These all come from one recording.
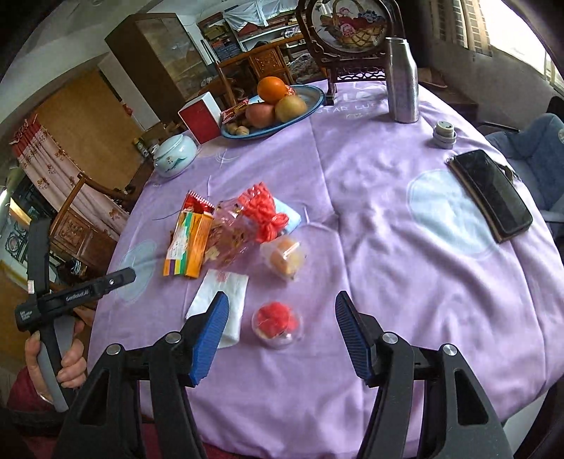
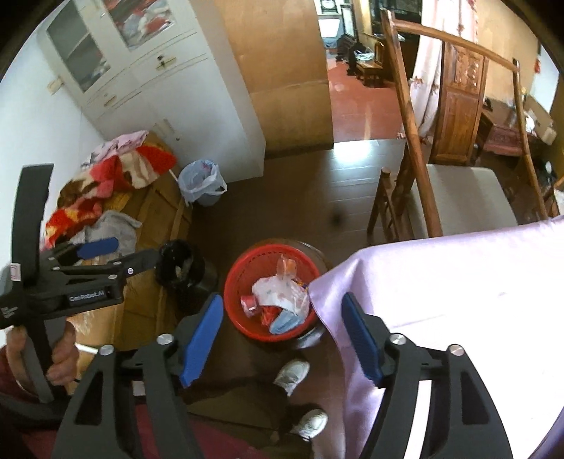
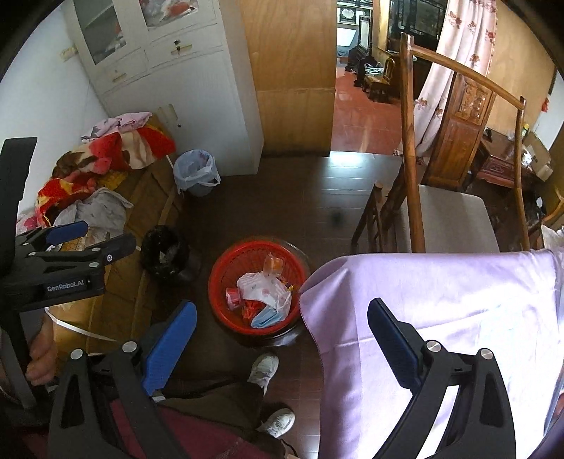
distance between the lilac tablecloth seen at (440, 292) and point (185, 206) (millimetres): 1407
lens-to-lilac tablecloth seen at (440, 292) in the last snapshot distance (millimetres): 228
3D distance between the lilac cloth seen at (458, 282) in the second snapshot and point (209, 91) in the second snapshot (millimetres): 1120
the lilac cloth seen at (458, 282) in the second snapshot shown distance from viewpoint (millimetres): 190
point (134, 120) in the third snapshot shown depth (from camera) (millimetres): 705
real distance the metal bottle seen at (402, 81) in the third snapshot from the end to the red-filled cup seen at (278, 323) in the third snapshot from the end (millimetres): 470
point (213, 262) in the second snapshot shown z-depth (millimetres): 1168
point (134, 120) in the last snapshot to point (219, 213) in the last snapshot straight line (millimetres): 741
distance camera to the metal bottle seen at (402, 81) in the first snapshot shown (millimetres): 292
